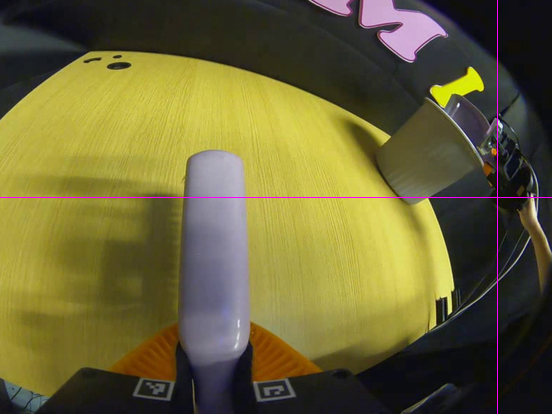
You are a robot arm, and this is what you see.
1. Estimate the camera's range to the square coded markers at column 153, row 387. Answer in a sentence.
The estimated depth of the square coded markers at column 153, row 387 from the camera is 48 mm.
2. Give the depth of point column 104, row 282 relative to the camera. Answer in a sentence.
Seen from the camera, point column 104, row 282 lies at a depth of 134 mm.
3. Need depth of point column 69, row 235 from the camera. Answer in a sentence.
The camera is separated from point column 69, row 235 by 133 mm.
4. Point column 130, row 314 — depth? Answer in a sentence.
The depth of point column 130, row 314 is 133 mm.
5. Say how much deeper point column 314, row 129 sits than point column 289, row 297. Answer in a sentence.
In this image, point column 314, row 129 is behind point column 289, row 297 by roughly 225 mm.
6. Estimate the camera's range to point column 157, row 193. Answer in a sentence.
The camera sees point column 157, row 193 at a depth of 201 mm.
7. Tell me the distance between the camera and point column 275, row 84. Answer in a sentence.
The photo places point column 275, row 84 at a depth of 496 mm.
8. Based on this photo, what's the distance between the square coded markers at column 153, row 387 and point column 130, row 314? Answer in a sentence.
The straight-line distance between the square coded markers at column 153, row 387 and point column 130, row 314 is 113 mm.
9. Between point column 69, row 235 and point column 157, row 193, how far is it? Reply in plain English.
Straight-line distance, point column 157, row 193 to point column 69, row 235: 99 mm.
